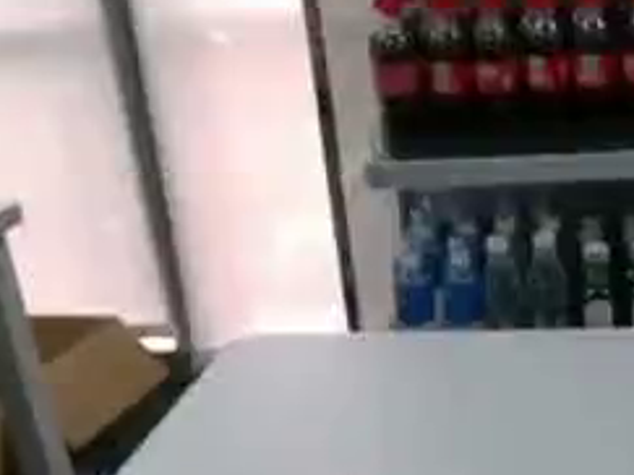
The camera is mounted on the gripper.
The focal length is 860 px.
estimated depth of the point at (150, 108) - 209.6 centimeters
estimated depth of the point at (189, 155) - 210.5 centimeters
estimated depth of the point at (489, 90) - 123.8 centimeters
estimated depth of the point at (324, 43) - 119.9 centimeters
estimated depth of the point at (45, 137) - 220.4 centimeters
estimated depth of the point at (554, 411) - 45.0 centimeters
